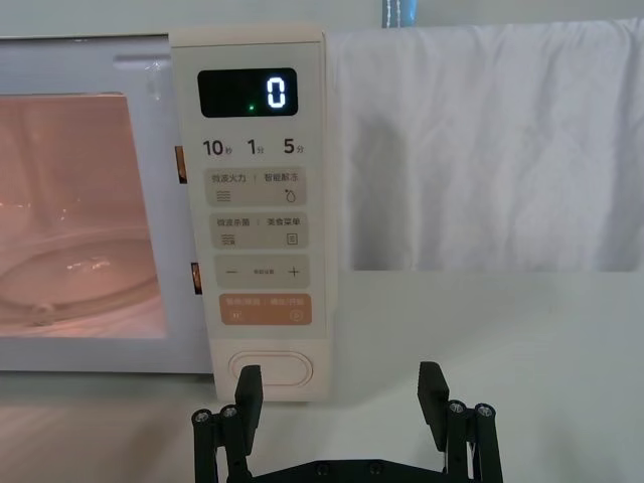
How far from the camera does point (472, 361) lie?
344 mm

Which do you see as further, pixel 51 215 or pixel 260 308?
pixel 51 215

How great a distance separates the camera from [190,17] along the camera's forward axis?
0.71 meters

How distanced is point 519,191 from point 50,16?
2.846 feet

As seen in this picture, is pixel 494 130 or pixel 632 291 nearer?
pixel 632 291

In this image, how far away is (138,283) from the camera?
0.38 metres

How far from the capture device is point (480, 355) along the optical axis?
351 mm

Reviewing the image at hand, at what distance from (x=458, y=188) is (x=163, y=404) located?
45.9cm

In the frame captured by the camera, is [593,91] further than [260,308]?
Yes

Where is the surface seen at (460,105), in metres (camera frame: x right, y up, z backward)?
(0.186, 0.185, -0.526)

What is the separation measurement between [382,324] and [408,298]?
0.07 m

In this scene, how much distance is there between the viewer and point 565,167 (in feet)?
1.78

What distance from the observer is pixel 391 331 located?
0.39 meters

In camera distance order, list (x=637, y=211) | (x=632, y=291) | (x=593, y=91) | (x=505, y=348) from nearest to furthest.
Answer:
(x=505, y=348) → (x=632, y=291) → (x=593, y=91) → (x=637, y=211)

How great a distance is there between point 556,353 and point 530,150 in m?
0.30

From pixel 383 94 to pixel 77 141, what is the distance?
15.59 inches

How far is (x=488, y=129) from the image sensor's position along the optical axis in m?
0.53

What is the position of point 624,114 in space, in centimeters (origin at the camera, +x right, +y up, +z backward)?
(39.4, 16.8, -51.0)

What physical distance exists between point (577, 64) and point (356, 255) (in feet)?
1.25

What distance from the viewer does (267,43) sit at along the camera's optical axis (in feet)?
0.66

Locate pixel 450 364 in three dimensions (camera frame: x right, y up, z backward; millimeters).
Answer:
(111, -104, -340)

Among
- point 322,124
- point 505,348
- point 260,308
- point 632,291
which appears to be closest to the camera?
point 322,124

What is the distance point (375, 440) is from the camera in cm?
26.7
